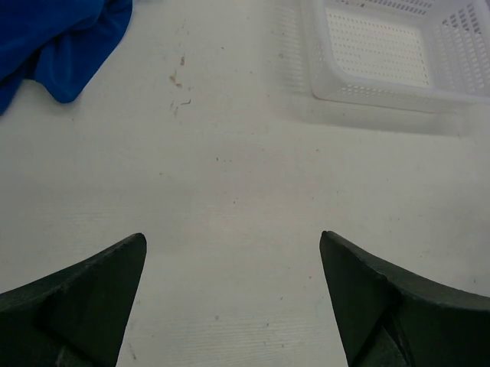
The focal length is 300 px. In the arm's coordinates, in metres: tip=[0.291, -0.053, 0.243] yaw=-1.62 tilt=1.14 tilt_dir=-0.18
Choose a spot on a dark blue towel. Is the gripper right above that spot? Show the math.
Dark blue towel: at (55, 41)
Where the gripper would land: (187, 255)
Gap right in the picture ≈ -0.170 m
Gap up in the picture ≈ 0.241 m
Picture right, in the arm's axes = (cos(yaw), sin(yaw)) = (cos(-1.62), sin(-1.62)) = (-0.049, -0.999)
Picture up, in the arm's axes = (-sin(yaw), cos(yaw)) = (0.999, -0.049)
Move = gap right × picture right + gap up × picture up = -0.170 × (-0.049, -0.999) + 0.241 × (0.999, -0.049) = (0.249, 0.158) m
Target = tip + move = (0.291, -0.053) + (0.249, 0.158) = (0.540, 0.105) m
Length of the move = √(0.249² + 0.158²) = 0.295 m
Lined up (within 0.02 m)? 0.295 ≥ 0.02, so no
